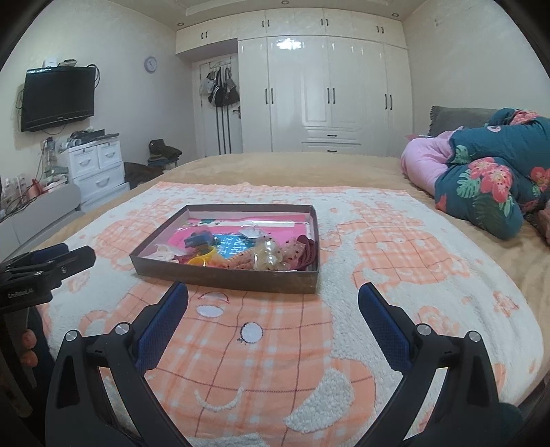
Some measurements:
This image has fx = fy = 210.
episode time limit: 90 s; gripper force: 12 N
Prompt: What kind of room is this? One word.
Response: Bedroom

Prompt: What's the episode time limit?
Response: The episode time limit is 90 s.

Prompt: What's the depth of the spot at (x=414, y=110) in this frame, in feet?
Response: 6.7

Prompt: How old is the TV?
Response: Can't tell from a photo.

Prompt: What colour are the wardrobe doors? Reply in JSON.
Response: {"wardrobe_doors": "white"}

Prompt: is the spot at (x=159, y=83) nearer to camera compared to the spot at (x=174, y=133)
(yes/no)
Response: yes

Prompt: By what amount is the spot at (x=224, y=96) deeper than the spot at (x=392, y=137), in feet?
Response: 1.5

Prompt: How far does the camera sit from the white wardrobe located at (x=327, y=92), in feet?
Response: 7.3

